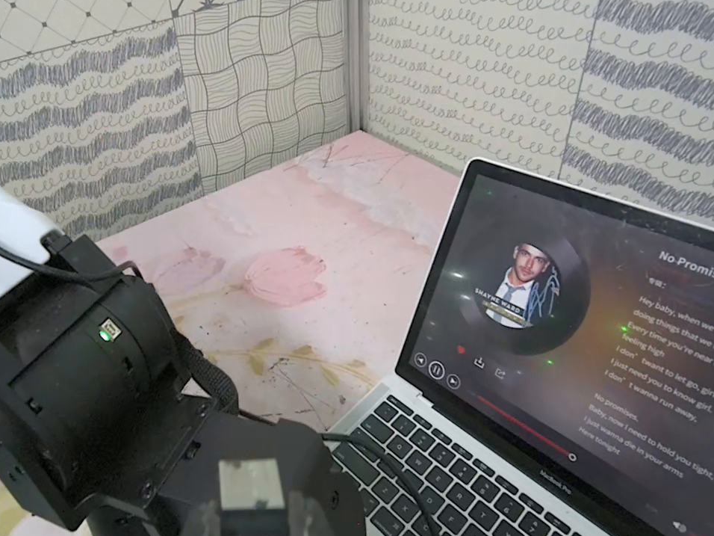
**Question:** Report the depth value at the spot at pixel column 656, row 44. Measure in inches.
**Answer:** 23.1 inches, roughly.

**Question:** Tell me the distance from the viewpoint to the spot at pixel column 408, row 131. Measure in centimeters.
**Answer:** The camera is 90.5 centimeters from the spot at pixel column 408, row 131.

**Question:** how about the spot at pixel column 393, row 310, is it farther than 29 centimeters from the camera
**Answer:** yes

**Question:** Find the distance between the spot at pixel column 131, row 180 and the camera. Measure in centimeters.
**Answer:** Maybe 74.0 centimeters.

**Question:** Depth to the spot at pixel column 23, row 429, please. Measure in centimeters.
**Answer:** 16.6 centimeters.

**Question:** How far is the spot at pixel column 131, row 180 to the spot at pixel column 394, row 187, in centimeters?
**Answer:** Close to 41.4 centimeters.

